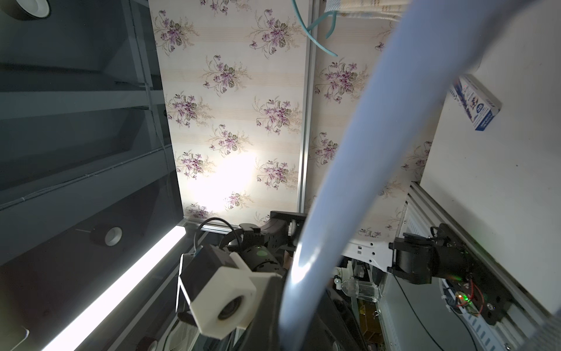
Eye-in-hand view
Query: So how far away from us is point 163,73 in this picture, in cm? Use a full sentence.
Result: Looking through the camera, point 163,73 is about 72.8 centimetres away.
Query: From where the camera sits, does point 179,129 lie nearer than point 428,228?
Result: no
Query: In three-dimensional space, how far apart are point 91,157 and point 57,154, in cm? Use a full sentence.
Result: The actual distance between point 91,157 and point 57,154 is close to 28.9 centimetres.
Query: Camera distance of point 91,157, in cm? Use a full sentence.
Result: From the viewpoint of this photo, point 91,157 is 211.2 centimetres away.
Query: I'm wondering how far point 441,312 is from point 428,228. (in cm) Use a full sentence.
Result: The distance from point 428,228 to point 441,312 is 19.2 centimetres.
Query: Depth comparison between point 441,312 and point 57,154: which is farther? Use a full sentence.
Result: Between point 57,154 and point 441,312, the one that lies farther from the camera is point 57,154.
